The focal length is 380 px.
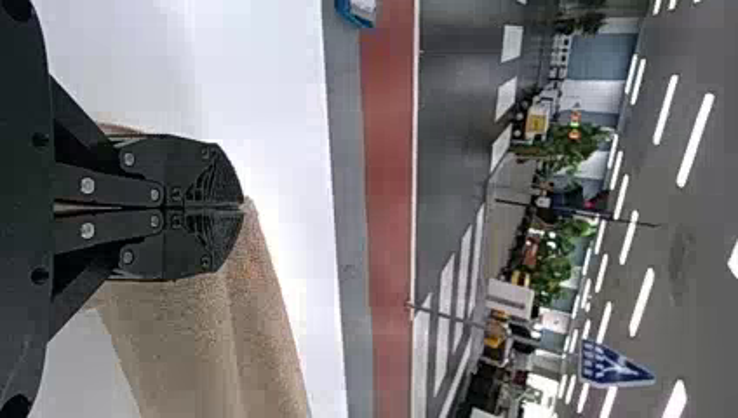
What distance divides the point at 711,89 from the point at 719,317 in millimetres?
3148

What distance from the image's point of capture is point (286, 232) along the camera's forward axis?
585 millimetres

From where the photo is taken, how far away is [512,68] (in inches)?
273.98

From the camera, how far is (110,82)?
338mm

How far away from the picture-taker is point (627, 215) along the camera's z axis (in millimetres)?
8535

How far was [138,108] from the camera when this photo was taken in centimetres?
36.1

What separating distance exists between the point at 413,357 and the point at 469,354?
12.908 feet

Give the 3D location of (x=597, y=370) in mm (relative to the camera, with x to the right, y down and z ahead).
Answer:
(1743, 1241, 2847)

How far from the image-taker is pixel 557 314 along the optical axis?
14123 mm

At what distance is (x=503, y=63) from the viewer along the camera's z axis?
20.151ft

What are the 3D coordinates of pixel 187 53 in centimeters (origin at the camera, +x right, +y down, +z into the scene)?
(-19.3, -16.3, 39.6)

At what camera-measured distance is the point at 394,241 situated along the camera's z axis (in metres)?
3.23

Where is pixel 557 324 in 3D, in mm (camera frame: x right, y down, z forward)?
(7087, 4415, 14078)

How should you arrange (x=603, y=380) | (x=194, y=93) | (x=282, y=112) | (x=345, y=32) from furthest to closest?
(x=603, y=380)
(x=345, y=32)
(x=282, y=112)
(x=194, y=93)

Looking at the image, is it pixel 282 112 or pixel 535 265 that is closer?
pixel 282 112

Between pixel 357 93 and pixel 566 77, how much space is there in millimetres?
13986

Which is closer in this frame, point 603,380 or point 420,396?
point 603,380

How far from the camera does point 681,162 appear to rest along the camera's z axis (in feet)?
18.05

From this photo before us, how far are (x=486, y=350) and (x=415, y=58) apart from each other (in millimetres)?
7708

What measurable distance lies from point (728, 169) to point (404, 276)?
3.60 metres

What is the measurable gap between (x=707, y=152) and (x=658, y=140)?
9.251ft

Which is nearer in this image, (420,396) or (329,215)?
(329,215)

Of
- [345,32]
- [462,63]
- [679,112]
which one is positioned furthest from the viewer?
[679,112]
